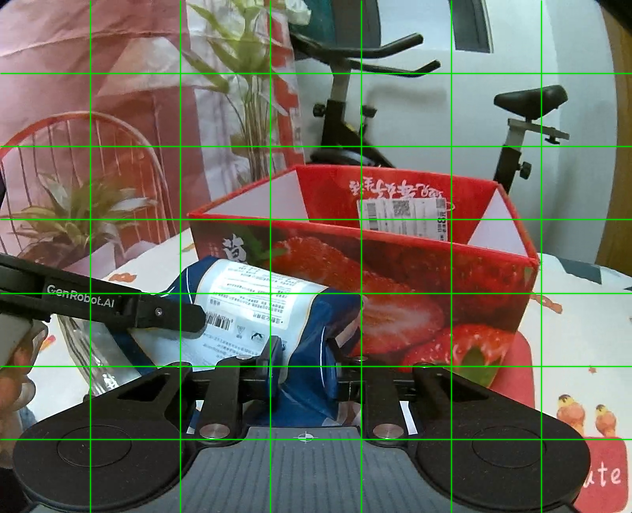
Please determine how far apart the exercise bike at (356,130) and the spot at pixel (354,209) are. 670 mm
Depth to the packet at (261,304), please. 167 mm
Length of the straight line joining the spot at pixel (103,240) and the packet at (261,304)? 442 mm
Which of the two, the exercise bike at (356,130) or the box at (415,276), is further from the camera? the exercise bike
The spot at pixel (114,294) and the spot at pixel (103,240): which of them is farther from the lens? the spot at pixel (103,240)
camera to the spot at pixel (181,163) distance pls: 553 mm
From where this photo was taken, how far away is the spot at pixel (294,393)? 135 mm
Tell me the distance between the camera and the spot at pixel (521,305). 158 mm
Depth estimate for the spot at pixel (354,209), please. 427 mm
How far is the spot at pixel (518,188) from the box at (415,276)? 1086 mm
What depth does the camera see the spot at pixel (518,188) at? 880 mm
